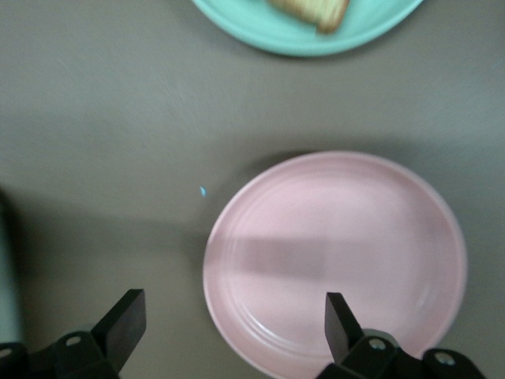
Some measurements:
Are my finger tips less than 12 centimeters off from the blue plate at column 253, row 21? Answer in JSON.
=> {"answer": false}
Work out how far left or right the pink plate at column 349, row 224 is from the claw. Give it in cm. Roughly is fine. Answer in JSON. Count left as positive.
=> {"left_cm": -9}
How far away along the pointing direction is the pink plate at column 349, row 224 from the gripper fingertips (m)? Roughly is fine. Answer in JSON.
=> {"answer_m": 0.09}
